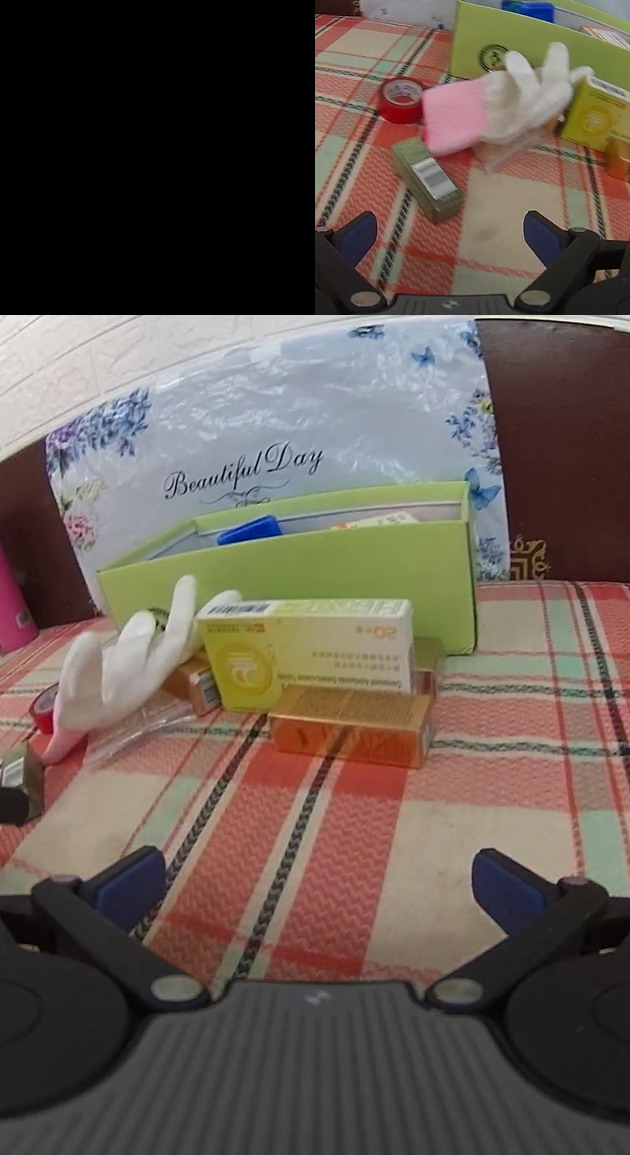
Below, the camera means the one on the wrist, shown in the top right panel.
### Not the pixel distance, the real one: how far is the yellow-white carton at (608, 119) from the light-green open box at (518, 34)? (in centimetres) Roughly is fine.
12 cm

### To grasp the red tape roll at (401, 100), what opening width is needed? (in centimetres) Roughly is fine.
4 cm

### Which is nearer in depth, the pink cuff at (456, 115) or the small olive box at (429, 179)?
the small olive box

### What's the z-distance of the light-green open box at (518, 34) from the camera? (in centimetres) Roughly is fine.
26 cm

